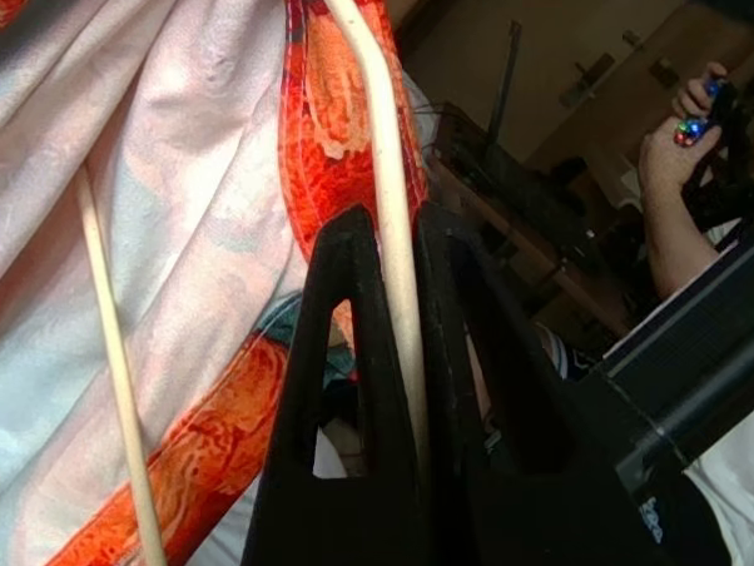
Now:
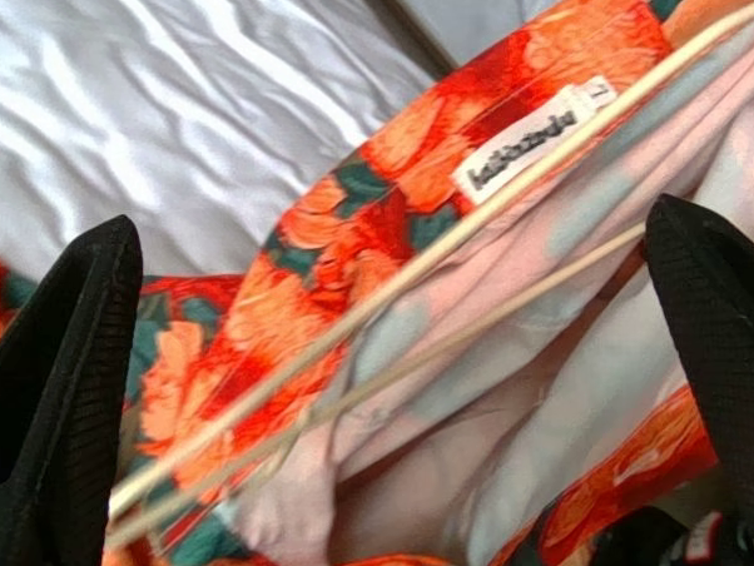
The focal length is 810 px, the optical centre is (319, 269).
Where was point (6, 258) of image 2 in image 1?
out of view
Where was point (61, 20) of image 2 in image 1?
out of view
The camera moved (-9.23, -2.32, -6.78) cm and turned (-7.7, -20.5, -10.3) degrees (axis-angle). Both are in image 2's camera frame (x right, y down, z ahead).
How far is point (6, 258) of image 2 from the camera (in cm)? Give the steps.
Match in image 1: out of view, so can't triangulate
Depth ≈ 44.3 cm
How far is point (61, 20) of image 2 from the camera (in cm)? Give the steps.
Match in image 1: out of view, so can't triangulate
Depth ≈ 56.9 cm
